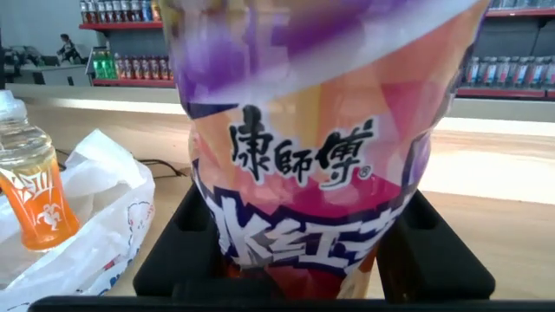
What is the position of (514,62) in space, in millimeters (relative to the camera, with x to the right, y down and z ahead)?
(1282, -493, 1545)

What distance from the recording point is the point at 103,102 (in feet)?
1.901

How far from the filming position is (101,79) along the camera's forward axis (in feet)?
6.756

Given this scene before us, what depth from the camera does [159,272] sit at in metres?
0.069

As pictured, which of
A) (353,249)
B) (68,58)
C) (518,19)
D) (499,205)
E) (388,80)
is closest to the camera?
(388,80)

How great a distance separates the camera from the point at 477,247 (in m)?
0.413

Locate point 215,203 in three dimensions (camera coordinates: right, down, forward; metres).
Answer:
(-0.015, 0.012, 0.069)

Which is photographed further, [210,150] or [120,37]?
[120,37]

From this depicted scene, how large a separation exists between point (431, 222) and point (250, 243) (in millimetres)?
54

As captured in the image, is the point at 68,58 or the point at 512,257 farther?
the point at 68,58

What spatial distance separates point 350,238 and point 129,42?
8.201 ft

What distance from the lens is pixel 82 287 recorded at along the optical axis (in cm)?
32.4

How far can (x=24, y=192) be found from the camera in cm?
37.1

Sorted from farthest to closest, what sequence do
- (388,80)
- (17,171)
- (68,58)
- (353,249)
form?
1. (68,58)
2. (17,171)
3. (353,249)
4. (388,80)

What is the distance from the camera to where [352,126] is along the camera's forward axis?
0.178 feet

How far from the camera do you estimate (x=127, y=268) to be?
37.7cm

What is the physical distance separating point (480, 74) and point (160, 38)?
2.073 m

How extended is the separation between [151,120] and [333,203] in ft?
2.221

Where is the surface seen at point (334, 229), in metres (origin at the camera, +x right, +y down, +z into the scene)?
(0.013, 0.017, 0.067)

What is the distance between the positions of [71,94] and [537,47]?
7.282ft

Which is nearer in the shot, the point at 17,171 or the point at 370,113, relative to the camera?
the point at 370,113

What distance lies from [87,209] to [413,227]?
53.7 cm

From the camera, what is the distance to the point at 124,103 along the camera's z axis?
0.563m
